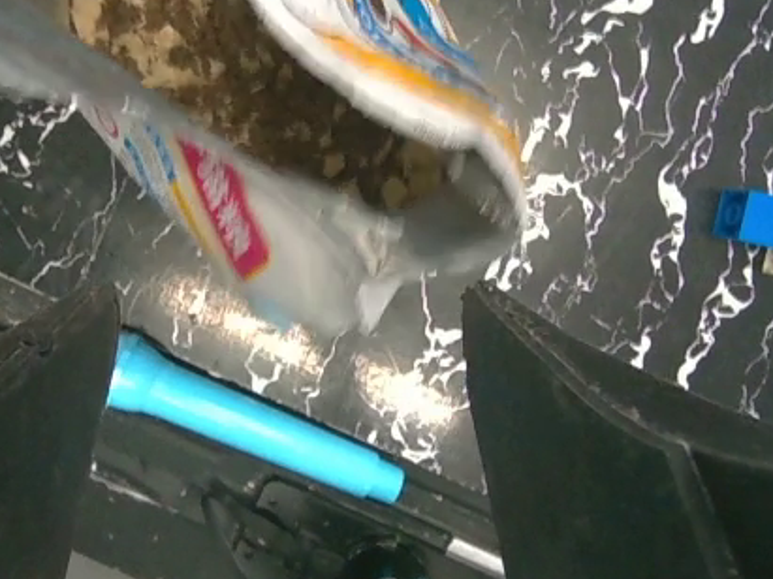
Please tell me the depth of the small blue block as seen from the camera.
Answer:
Roughly 45.6 cm.
how much left or right till im lined up with the small blue block
Answer:
Right by 28.6 cm.
